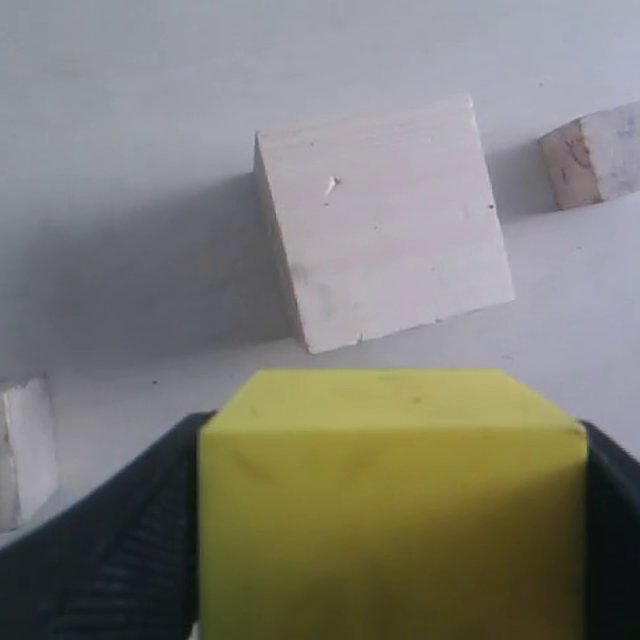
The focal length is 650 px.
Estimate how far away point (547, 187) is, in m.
0.332
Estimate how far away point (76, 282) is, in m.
0.284
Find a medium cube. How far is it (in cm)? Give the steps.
Position in the image: (7, 454)
Endpoints: (12, 384), (12, 530)
Apparent size = 530 - 384 = 146 px
Actual size ≈ 5.1 cm
Depth = focal length × actual size / apparent size = 650 × 5.1 / 146 = 22.7 cm
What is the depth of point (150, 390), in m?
0.290
